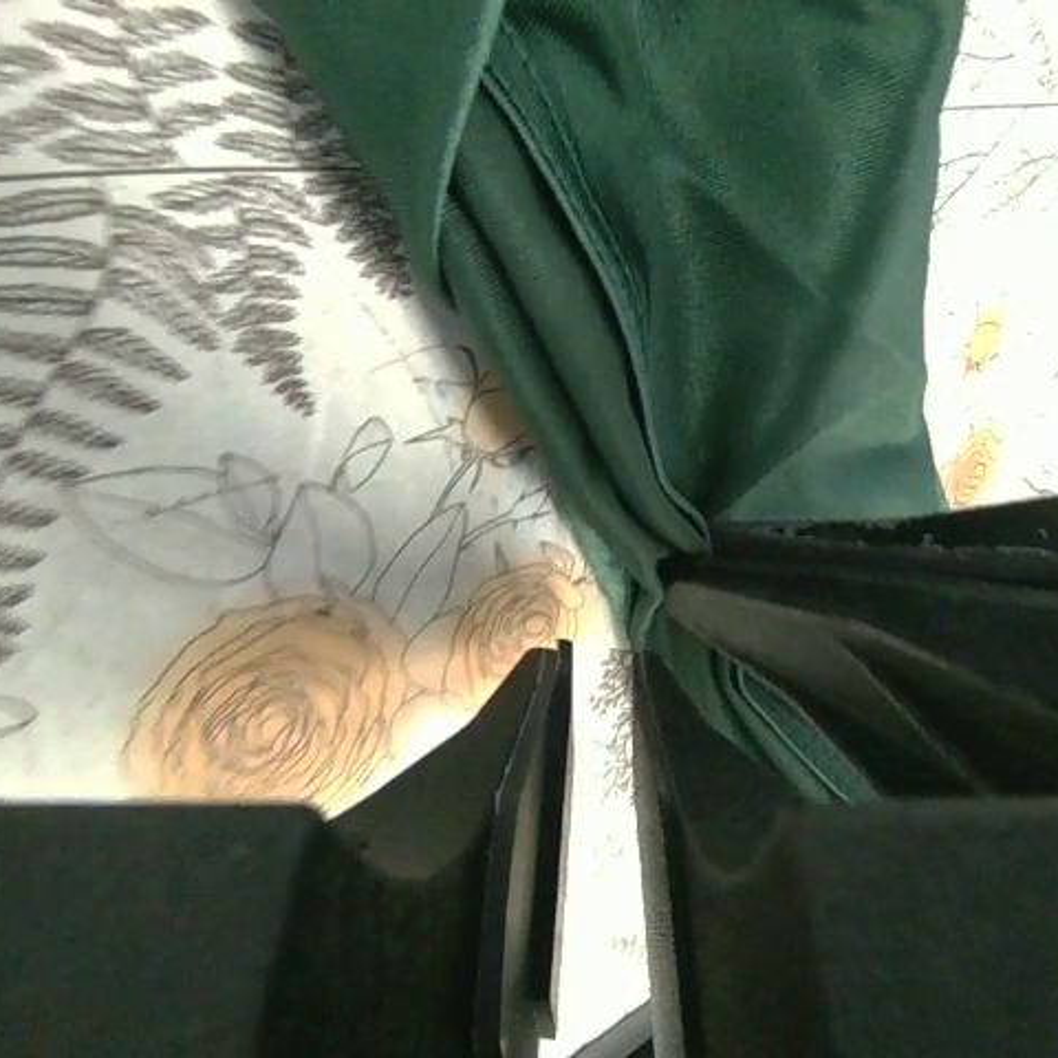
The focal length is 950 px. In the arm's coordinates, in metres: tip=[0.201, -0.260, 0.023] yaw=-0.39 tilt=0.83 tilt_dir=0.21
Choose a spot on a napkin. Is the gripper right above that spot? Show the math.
Napkin: at (728, 265)
Going straight down, the gripper lands at: (539, 625)
Error right in the picture ≈ 0.019 m
Error up in the picture ≈ 0.059 m
Picture right, in the arm's axes = (cos(yaw), sin(yaw)) = (cos(-0.39), sin(-0.39)) = (0.925, -0.380)
Picture up, in the arm's axes = (-sin(yaw), cos(yaw)) = (0.380, 0.925)
Move = error right × picture right + error up × picture up = 0.019 × (0.925, -0.380) + 0.059 × (0.380, 0.925) = (0.040, 0.047) m
New position = tip + move = (0.201, -0.260) + (0.040, 0.047) = (0.241, -0.213) m
Distance to move = √(0.040² + 0.047²) = 0.062 m
Lined up (within 0.02 m)? 0.062 ≥ 0.02, so no
